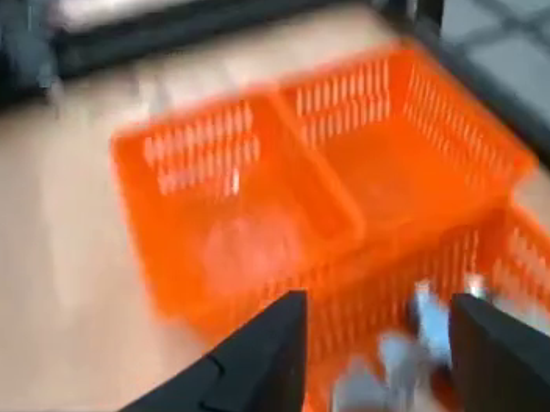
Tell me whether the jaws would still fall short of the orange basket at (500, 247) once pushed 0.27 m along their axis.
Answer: no
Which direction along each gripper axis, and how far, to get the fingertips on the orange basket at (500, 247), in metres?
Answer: 0.081 right, 0.053 down, 0.168 forward
